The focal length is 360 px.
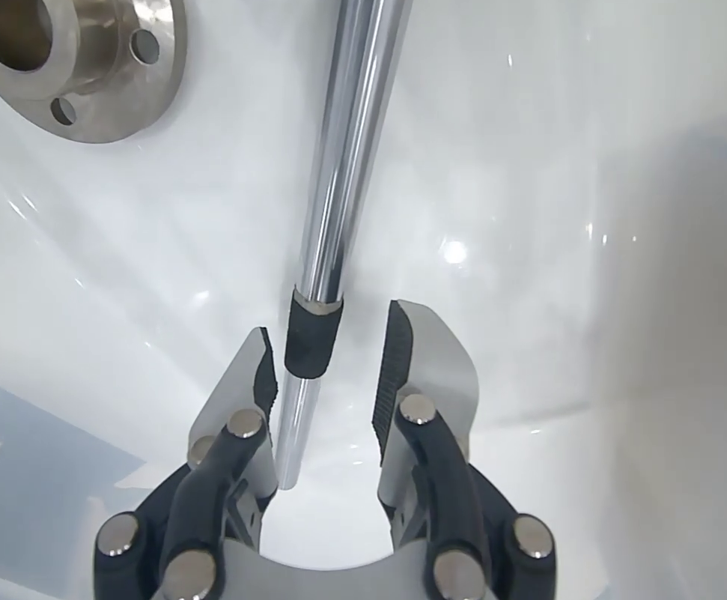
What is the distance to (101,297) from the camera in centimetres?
14.2

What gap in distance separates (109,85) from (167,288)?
75mm

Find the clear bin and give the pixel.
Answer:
(622, 144)

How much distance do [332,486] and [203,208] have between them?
0.641 ft

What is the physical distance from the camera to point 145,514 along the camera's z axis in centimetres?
6.7

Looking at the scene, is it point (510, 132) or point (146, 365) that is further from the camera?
point (146, 365)

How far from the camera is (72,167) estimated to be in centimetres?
10.9

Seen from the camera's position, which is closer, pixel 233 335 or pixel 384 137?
pixel 384 137

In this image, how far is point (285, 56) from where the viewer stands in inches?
3.60

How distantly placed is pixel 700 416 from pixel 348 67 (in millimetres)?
231

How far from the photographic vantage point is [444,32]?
0.088 metres

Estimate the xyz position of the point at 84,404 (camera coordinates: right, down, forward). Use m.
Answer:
(-0.149, 0.056, 0.178)

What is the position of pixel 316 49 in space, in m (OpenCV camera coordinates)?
(-0.012, -0.065, 0.091)

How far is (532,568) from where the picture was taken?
6.2cm

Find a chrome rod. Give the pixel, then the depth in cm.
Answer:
(353, 106), 8.8 cm

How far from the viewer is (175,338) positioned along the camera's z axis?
0.158m

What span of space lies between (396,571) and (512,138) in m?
0.109

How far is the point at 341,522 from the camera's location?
0.263 meters

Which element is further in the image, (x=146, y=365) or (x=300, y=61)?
(x=146, y=365)

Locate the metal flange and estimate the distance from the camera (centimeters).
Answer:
(61, 25), 7.2 centimeters
